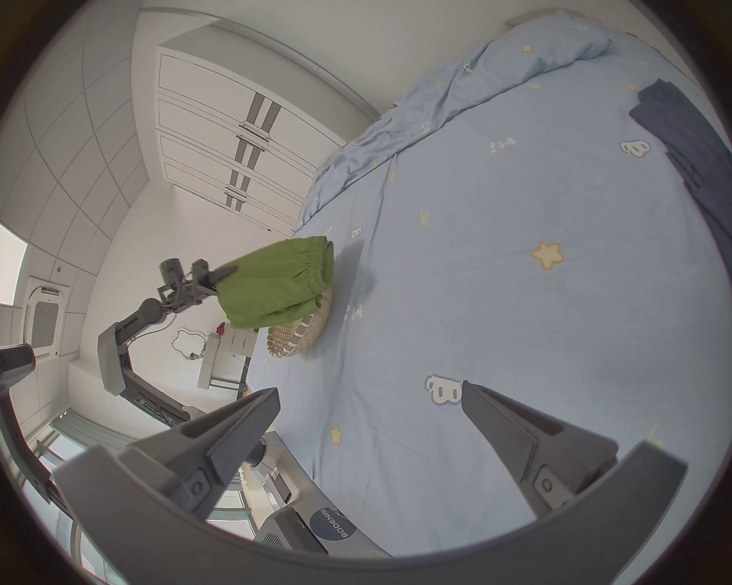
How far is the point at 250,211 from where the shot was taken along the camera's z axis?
187.6cm

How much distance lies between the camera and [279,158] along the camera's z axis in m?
1.206

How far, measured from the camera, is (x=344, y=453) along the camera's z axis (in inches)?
11.23

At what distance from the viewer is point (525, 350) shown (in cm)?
16.4

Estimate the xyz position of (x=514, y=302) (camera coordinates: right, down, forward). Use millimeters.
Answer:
(168, 10, 188)

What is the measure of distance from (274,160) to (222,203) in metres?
1.073

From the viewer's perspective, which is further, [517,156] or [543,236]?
[517,156]

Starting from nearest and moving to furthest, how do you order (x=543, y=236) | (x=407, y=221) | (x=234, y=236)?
(x=543, y=236)
(x=407, y=221)
(x=234, y=236)

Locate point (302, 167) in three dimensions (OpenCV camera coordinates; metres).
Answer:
(-0.467, -0.938, 1.282)

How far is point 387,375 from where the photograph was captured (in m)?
0.287

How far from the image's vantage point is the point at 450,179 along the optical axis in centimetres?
32.7

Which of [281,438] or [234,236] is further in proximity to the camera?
[234,236]

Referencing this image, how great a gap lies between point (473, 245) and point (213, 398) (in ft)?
12.070

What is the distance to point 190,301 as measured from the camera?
33.5 cm

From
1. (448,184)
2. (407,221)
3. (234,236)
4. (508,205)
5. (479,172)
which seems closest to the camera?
(508,205)

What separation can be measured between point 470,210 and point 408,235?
12.4cm

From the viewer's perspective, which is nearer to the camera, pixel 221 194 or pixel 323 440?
pixel 323 440

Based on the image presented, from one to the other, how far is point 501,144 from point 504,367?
36.6 cm

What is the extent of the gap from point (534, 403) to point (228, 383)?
3.667 m

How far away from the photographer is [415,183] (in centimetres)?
40.7

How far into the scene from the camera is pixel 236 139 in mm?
1042

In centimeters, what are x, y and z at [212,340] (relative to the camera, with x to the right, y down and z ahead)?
(-228.8, 70.2, 246.7)

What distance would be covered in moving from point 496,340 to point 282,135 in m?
1.531
